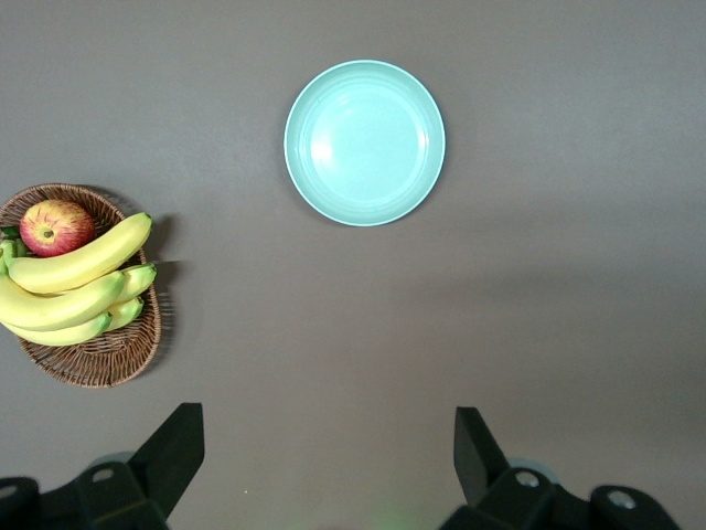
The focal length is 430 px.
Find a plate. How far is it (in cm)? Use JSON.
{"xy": [364, 131], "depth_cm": 54.2}
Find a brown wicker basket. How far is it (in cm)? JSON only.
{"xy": [106, 361], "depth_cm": 59.7}
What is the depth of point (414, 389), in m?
0.62
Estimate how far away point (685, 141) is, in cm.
54.8
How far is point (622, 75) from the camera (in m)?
0.53
